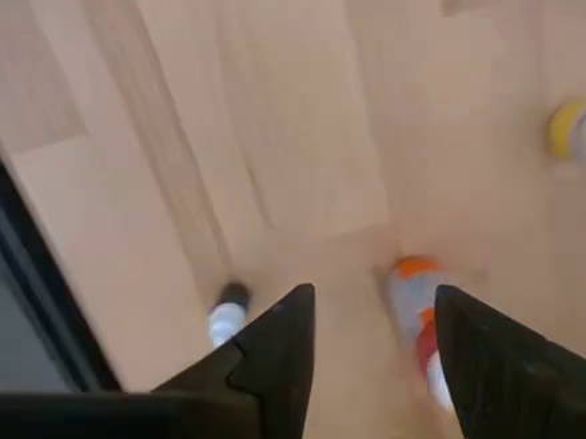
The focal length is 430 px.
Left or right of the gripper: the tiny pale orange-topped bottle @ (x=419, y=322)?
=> right
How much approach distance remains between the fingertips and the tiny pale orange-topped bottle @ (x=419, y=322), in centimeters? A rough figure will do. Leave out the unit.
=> 8
